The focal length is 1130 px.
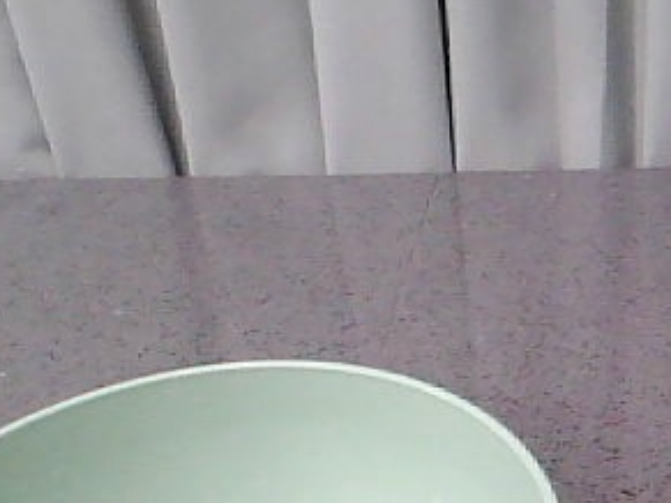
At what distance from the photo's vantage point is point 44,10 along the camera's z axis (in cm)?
79.7

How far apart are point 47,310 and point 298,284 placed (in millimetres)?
142

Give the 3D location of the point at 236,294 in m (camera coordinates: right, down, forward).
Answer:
(-0.056, 0.025, 0.666)

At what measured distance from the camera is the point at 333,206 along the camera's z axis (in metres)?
0.771

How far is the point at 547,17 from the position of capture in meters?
0.745

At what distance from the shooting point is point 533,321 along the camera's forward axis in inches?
23.51

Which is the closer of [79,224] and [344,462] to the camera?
[344,462]

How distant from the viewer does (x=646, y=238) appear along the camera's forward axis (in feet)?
2.201

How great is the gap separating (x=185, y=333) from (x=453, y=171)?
25.9 cm

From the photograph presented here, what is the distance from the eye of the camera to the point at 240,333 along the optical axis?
0.622 meters

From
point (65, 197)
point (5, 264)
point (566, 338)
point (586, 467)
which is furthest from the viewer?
point (65, 197)

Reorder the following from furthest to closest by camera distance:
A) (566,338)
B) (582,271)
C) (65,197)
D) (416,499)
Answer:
(65,197) > (582,271) > (566,338) > (416,499)

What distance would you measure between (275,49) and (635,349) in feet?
1.171

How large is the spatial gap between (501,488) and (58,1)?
0.561m

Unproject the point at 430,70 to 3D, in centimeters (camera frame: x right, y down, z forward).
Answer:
(6.4, -12.1, 77.1)

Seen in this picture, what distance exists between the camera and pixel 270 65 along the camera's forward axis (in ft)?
2.632

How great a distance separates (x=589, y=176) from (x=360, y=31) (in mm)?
181

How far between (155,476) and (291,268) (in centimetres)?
30.8

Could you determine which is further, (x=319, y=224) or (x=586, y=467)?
(x=319, y=224)

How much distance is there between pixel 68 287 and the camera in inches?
27.56

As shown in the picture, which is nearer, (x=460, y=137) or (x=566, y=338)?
(x=566, y=338)

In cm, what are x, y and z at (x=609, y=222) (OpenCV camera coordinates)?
(17.1, -1.9, 70.0)

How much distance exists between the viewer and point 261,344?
609 millimetres
